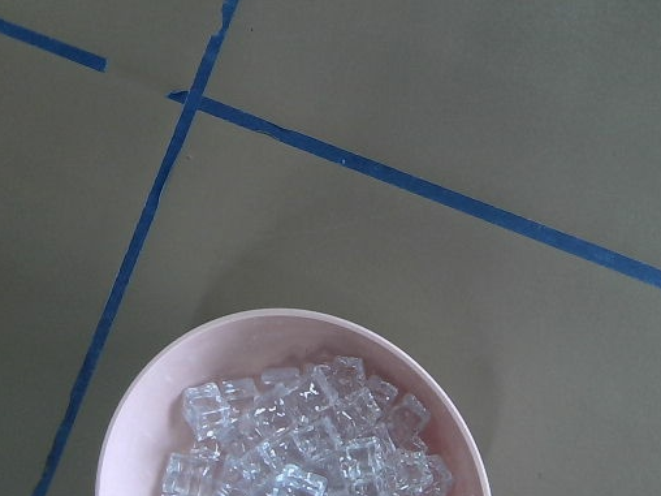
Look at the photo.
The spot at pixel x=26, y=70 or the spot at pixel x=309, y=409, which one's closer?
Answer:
spot at pixel x=309, y=409
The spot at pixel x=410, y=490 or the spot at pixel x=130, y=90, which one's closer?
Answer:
spot at pixel x=410, y=490
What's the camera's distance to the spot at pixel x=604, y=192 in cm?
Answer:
35.8
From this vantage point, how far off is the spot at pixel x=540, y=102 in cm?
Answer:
36.6
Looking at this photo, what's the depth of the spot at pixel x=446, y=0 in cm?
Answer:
37.7
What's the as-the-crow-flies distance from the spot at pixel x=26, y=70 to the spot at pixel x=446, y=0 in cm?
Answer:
30.0
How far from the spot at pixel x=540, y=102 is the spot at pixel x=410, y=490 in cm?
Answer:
24.0
